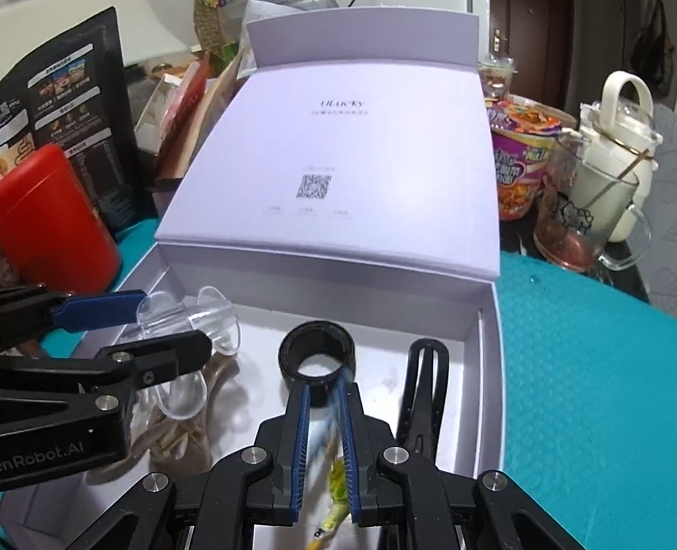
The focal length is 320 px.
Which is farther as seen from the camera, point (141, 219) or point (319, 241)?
point (141, 219)

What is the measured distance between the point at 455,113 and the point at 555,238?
0.141 m

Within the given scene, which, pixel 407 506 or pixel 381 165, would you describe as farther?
pixel 381 165

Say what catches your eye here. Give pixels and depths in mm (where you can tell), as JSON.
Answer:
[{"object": "clear hair clip", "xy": [189, 316]}, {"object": "blurred blue hair clip", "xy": [329, 411]}, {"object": "black ring", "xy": [318, 355]}, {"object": "red canister", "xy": [53, 221], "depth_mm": 189}, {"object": "yellow-green pin", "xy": [326, 521], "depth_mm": 110}, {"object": "noodle cup", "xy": [520, 164], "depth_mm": 255}]

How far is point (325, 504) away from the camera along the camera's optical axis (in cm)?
12.9

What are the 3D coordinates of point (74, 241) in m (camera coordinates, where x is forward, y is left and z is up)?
(0.213, 0.228, 0.036)

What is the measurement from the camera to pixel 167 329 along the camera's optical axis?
131 millimetres

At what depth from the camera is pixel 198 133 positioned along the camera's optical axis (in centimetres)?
26.0

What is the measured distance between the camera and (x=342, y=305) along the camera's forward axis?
0.648ft

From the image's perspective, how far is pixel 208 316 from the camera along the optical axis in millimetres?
142

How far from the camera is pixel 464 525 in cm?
5.9

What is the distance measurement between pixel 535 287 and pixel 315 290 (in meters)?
0.165

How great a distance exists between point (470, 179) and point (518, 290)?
3.64 inches

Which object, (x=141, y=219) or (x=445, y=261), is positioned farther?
(x=141, y=219)

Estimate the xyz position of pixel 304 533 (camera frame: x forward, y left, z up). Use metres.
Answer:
(0.118, 0.015, -0.123)

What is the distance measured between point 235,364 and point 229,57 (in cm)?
48.0

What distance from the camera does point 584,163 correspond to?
189mm

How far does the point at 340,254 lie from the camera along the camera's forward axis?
0.173m
